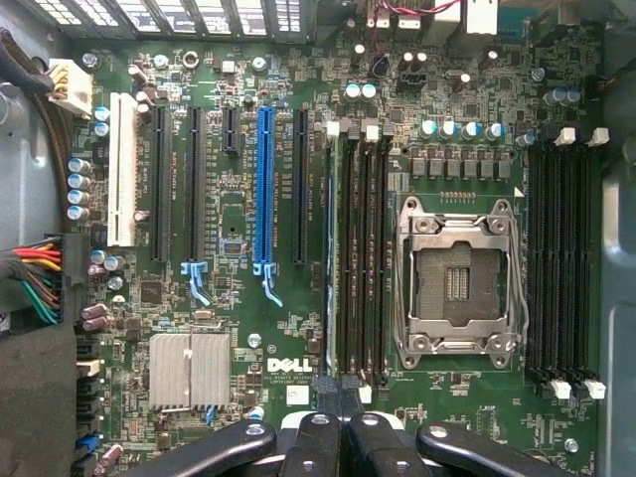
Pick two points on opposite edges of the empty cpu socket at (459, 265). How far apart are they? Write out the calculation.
Actual span ≈ 8.5 cm
Edges: (459, 214), (459, 354)
Apparent span = 354 - 214 = 140 px
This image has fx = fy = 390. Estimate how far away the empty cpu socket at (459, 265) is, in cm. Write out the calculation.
Distance = focal length · actual span / apparent span = 390 · 8.5 / 140 = 23.7 cm
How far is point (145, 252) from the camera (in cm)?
23.5
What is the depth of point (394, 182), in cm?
23.9
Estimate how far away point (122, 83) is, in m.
0.234
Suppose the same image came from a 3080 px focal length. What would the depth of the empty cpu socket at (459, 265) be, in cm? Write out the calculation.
Distance = focal length · actual span / apparent span = 3080 · 8.5 / 140 = 187.0 cm
